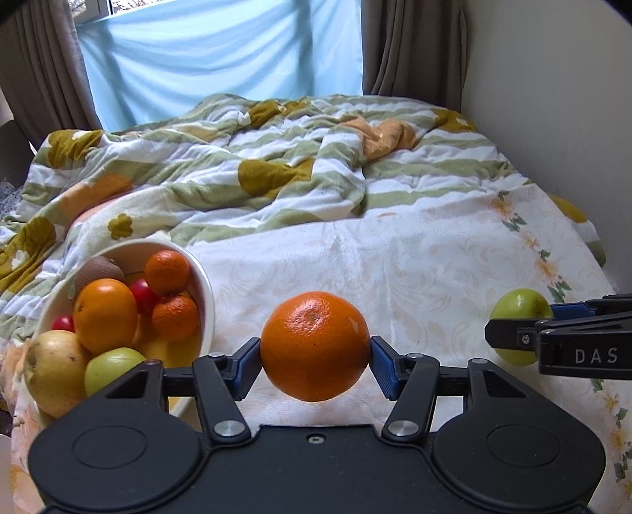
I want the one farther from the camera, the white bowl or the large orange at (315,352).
white bowl
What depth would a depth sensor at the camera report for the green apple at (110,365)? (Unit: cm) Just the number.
13.8
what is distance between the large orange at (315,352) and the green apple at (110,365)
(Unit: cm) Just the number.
12.4
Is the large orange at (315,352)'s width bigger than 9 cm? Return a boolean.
false
